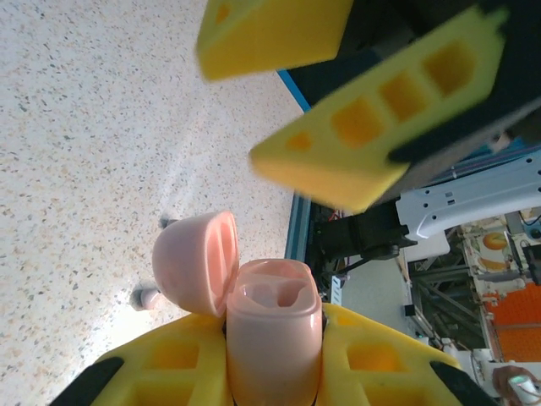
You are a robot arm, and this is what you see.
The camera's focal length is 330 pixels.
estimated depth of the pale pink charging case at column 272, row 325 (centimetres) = 6
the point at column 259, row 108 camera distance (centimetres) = 51
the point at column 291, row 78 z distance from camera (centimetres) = 67
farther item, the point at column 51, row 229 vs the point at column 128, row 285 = point at column 128, row 285
